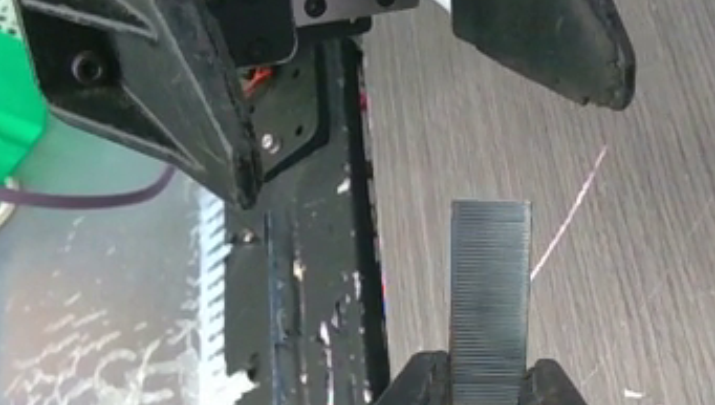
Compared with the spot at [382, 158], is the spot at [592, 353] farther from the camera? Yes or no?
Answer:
No
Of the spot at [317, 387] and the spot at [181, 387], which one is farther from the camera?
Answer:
The spot at [181, 387]
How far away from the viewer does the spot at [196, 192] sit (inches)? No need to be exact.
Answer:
About 23 inches
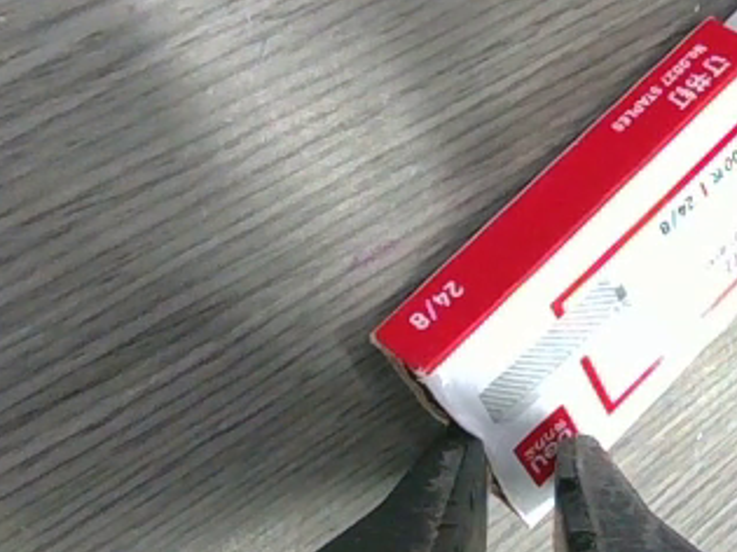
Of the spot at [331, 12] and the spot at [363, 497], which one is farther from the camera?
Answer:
The spot at [363, 497]
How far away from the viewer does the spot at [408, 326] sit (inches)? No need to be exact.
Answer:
About 5 inches
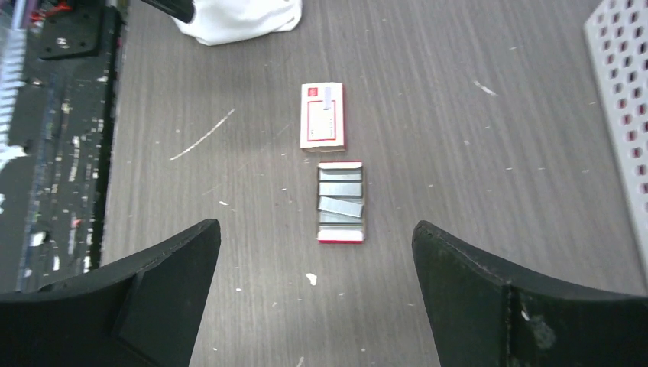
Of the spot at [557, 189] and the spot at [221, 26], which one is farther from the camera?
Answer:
The spot at [221, 26]
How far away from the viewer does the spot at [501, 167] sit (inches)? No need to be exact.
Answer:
About 11 inches
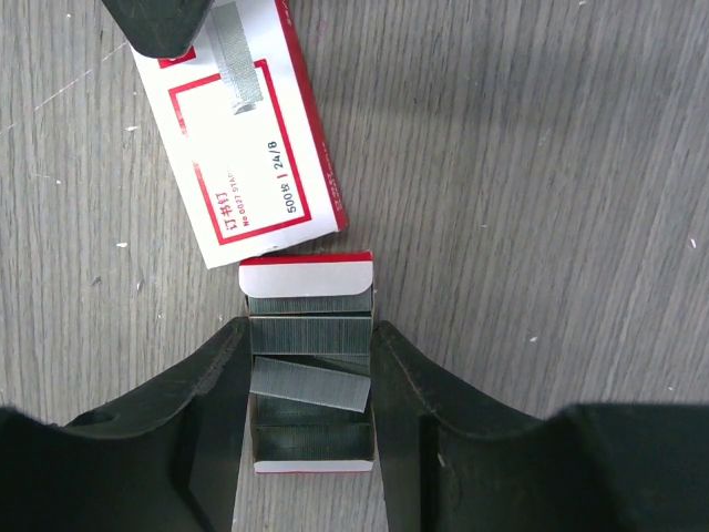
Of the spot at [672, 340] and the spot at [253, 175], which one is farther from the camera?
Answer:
The spot at [672, 340]
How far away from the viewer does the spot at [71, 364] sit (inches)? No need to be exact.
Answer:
About 6 inches
